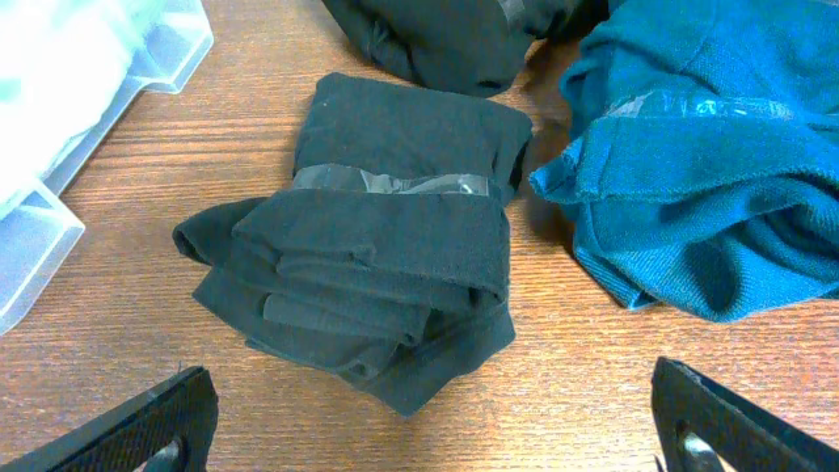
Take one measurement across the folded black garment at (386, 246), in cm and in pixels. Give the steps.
Physical size ≈ 12.6 cm
Endpoints: (198, 213), (507, 268)
Apparent size = √((507 - 198)² + (268 - 213)²) = 314 px
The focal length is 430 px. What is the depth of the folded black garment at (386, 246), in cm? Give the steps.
Depth = focal length × physical size / apparent size = 430 × 12.6 / 314 = 17.3 cm
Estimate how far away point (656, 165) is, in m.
0.16
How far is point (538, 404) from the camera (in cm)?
17.5
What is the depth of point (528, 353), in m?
0.18
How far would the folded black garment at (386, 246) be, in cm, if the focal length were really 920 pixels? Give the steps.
Depth = focal length × physical size / apparent size = 920 × 12.6 / 314 = 36.9 cm
